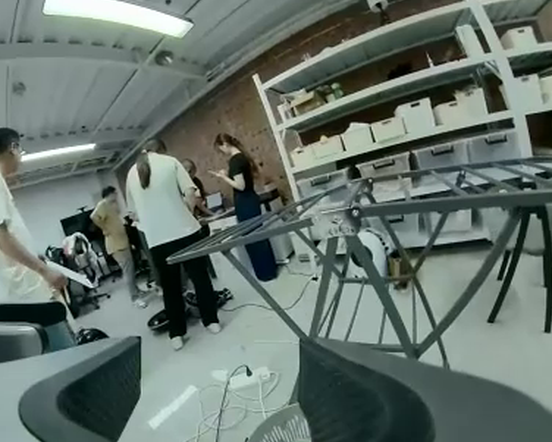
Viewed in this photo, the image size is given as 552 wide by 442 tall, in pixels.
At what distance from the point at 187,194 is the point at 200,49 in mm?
2224

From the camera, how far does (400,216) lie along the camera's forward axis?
1726 millimetres

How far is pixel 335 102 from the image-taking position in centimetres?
176.1

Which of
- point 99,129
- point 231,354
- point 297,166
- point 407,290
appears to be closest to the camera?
point 231,354

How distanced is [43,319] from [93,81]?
120.29 inches

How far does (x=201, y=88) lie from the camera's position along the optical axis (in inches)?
107.52

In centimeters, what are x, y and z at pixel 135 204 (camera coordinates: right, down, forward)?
(-92.1, -11.9, 126.8)

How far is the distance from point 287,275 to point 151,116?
358.7 cm

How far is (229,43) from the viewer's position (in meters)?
2.427

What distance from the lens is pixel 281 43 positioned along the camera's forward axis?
229.4 centimetres

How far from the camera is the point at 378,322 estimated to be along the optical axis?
1303 mm

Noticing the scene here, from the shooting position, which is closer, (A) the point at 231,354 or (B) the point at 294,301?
(A) the point at 231,354

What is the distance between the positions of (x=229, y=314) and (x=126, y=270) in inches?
58.24

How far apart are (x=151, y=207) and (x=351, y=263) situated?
1529 mm

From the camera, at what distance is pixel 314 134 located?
249.1 cm

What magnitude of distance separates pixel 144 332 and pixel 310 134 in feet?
8.931

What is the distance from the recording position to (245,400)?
91.7 centimetres

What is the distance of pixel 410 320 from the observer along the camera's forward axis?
1229 mm

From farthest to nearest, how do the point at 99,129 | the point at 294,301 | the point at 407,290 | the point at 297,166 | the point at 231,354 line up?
the point at 99,129 → the point at 297,166 → the point at 294,301 → the point at 407,290 → the point at 231,354

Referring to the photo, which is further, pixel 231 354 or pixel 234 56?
pixel 234 56

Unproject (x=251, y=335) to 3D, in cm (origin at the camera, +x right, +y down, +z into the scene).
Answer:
(-14.1, 80.5, 144.4)

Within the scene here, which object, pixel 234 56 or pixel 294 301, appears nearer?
pixel 294 301

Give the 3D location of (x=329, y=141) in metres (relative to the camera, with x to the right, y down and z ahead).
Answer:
(0.471, -0.669, 1.888)
